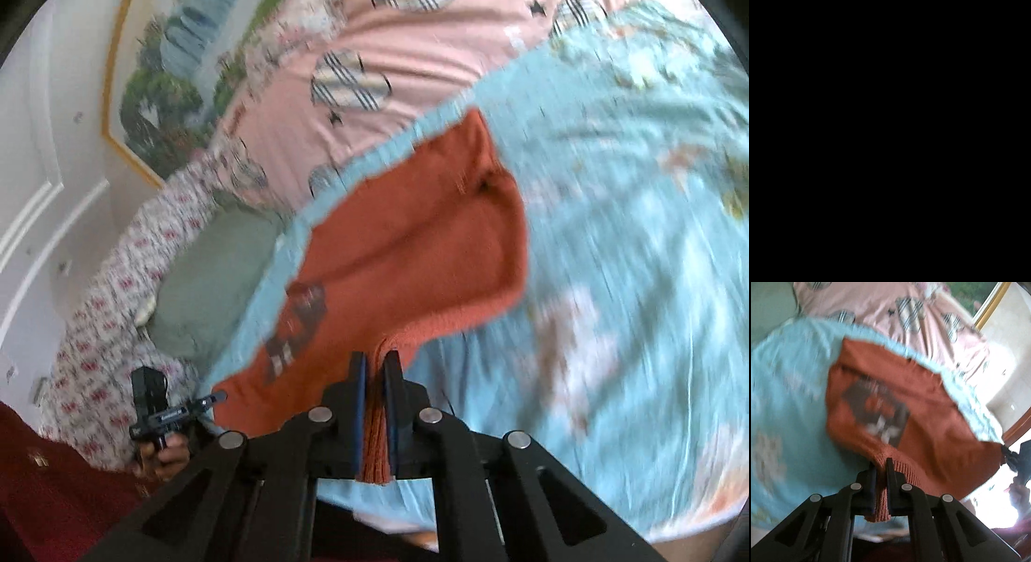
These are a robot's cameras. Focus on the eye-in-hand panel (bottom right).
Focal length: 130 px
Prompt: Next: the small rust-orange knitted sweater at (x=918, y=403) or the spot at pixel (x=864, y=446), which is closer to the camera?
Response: the spot at pixel (x=864, y=446)

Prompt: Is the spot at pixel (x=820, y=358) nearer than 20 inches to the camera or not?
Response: yep

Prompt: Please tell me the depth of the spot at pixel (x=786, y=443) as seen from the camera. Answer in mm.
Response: roughly 121 millimeters

